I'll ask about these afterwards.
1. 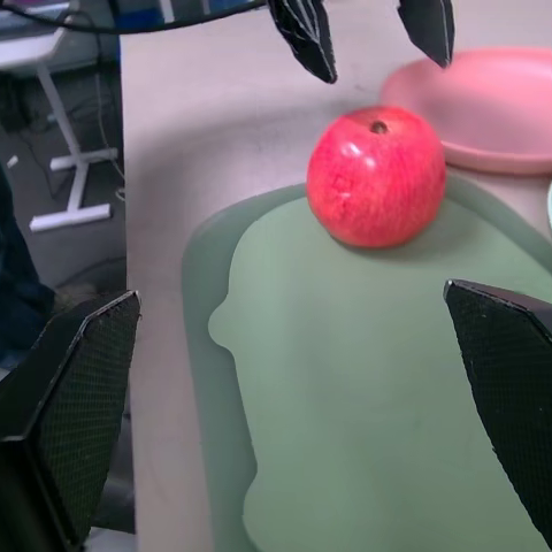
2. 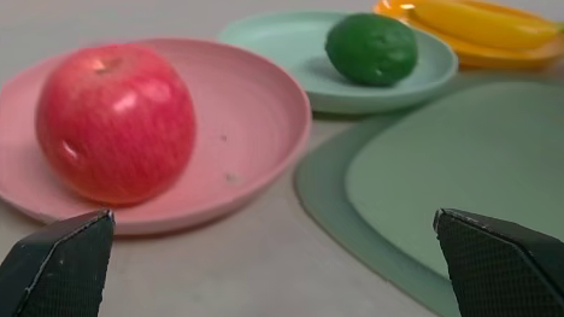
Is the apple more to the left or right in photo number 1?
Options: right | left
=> right
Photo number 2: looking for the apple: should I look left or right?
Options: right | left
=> left
